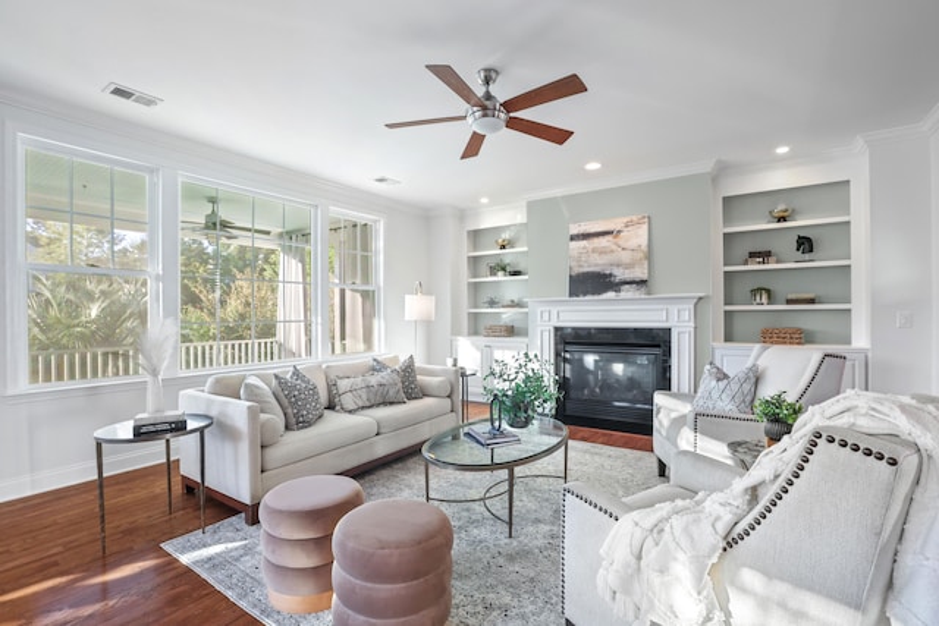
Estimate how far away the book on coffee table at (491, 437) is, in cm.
275.0
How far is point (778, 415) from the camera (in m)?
2.062
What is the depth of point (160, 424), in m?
2.480
